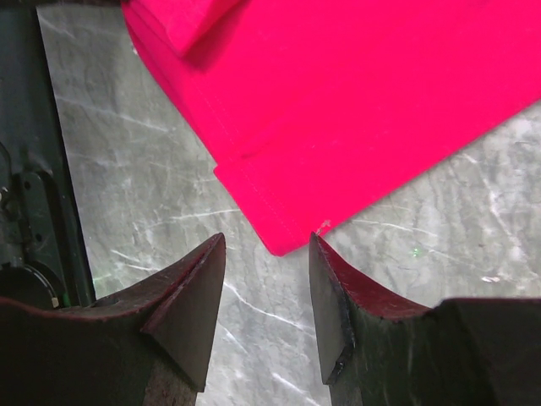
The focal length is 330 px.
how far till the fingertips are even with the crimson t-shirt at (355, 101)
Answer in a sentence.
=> Depth-wise, along the approach, the crimson t-shirt at (355, 101) lies in front of the fingers by 8.2 centimeters.
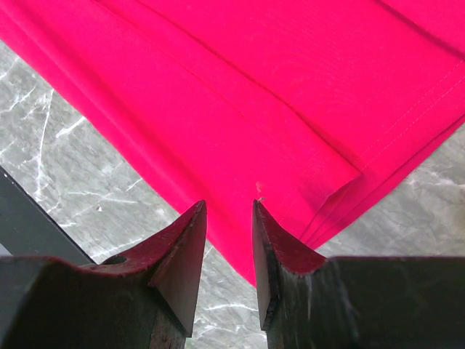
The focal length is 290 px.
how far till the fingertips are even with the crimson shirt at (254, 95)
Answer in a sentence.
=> Depth-wise, along the approach, the crimson shirt at (254, 95) lies in front of the fingers by 7.7 centimeters.
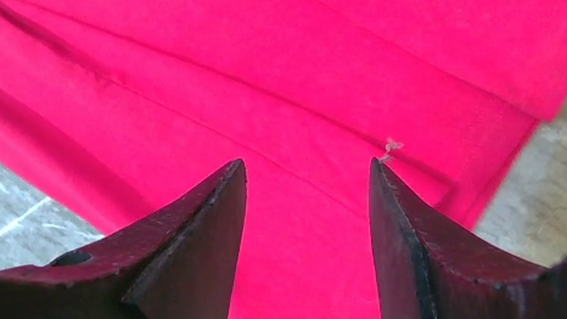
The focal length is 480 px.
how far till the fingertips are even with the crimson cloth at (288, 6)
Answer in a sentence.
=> Depth-wise, along the approach, the crimson cloth at (288, 6) lies in front of the fingers by 11.1 centimeters.
